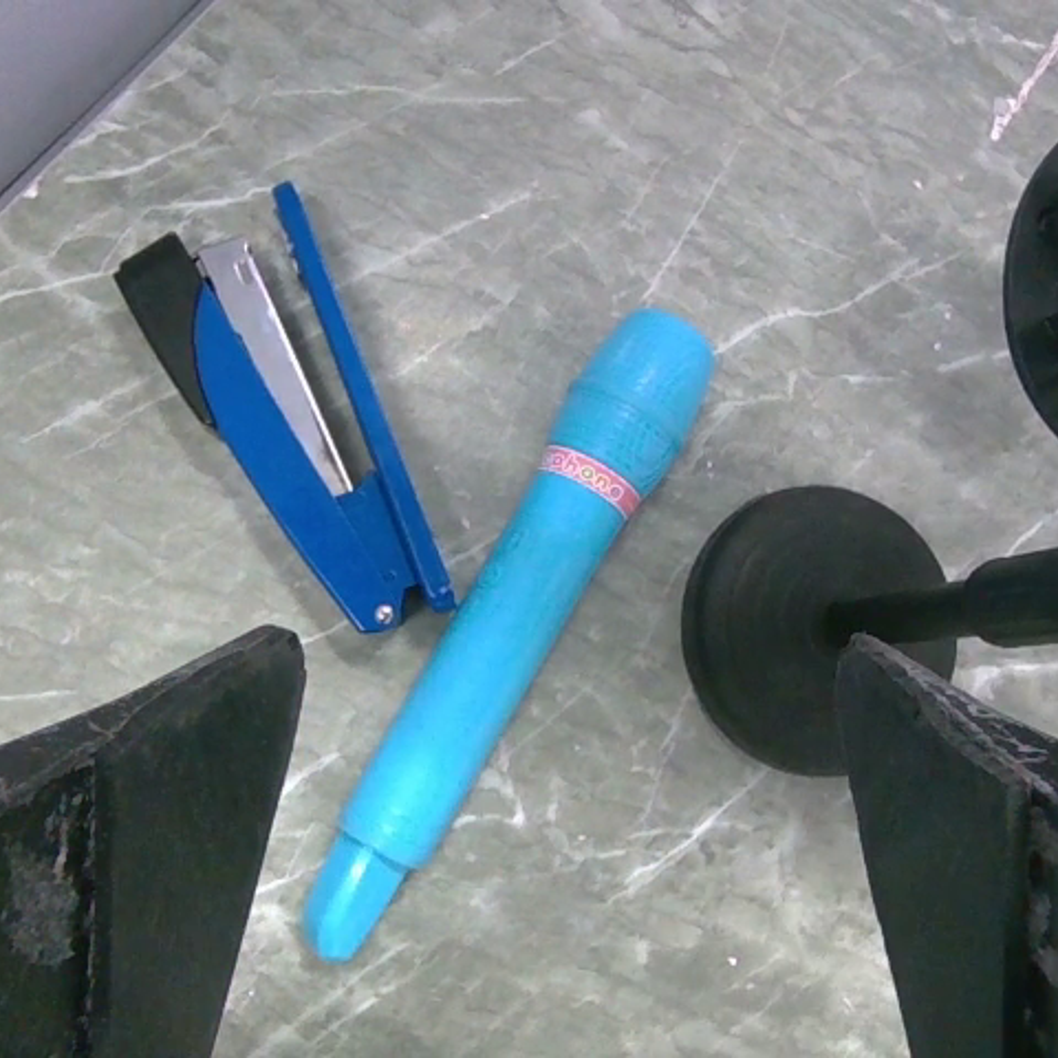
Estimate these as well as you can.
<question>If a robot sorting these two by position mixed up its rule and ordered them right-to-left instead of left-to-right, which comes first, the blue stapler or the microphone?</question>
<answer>the microphone</answer>
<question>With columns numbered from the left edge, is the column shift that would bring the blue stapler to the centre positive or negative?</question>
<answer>positive</answer>
